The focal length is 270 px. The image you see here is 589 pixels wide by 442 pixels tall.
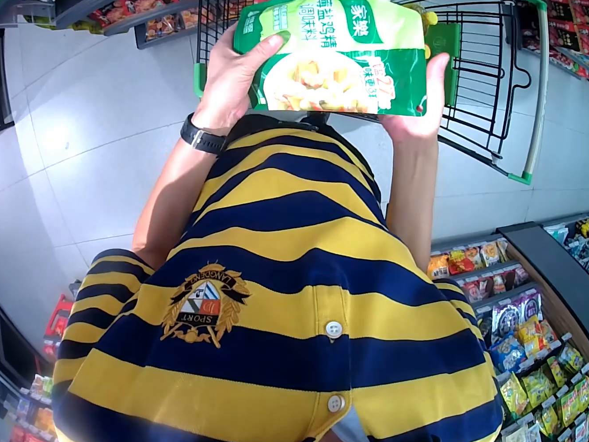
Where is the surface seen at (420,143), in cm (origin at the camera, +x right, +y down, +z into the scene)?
(15.0, -9.2, 29.0)

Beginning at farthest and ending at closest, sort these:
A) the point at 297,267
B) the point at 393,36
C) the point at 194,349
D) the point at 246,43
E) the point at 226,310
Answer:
the point at 246,43 > the point at 393,36 > the point at 297,267 > the point at 226,310 > the point at 194,349

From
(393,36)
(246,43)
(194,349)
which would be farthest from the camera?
(246,43)

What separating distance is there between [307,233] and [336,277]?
45mm

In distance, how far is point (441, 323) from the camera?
0.658 feet

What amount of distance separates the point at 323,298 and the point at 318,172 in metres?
0.172

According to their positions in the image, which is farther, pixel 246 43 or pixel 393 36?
pixel 246 43

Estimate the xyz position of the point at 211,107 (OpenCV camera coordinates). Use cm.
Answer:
(-9.2, -13.0, 27.9)

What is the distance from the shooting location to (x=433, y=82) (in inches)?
8.75

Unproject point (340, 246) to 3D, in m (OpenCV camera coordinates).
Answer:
(0.038, 0.021, 0.223)

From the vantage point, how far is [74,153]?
1.193 meters

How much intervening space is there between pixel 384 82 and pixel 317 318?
0.806ft

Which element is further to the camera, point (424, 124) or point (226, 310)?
point (424, 124)

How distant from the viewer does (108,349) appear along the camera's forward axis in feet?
0.471

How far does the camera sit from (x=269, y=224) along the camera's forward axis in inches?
10.92

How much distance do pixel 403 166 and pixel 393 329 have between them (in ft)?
0.695

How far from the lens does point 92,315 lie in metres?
0.183

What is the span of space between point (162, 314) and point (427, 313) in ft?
0.725

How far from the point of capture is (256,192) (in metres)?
0.274

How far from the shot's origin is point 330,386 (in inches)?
5.41

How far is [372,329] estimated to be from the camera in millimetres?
176

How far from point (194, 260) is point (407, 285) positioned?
19.0 cm

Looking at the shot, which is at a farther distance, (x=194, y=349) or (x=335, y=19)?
(x=335, y=19)
